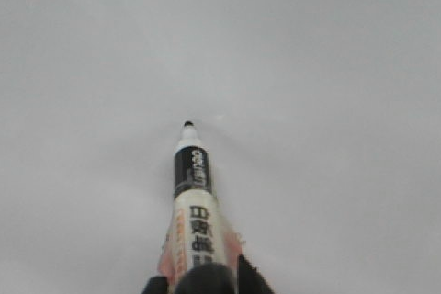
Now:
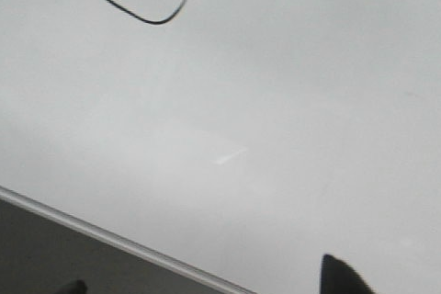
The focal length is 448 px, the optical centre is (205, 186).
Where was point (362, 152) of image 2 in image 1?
out of view
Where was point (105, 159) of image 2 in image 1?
out of view
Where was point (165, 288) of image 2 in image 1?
out of view
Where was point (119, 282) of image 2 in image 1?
out of view
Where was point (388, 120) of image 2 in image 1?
out of view
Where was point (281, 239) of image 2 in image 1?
out of view
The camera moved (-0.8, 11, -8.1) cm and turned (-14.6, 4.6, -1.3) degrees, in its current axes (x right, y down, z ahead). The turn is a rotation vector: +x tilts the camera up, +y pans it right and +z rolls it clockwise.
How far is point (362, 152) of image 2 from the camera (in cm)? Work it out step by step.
Same point in image 1: out of view, so can't triangulate
Depth ≈ 33.3 cm
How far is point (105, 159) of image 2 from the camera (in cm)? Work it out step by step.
Same point in image 1: out of view, so can't triangulate
Depth ≈ 41.3 cm
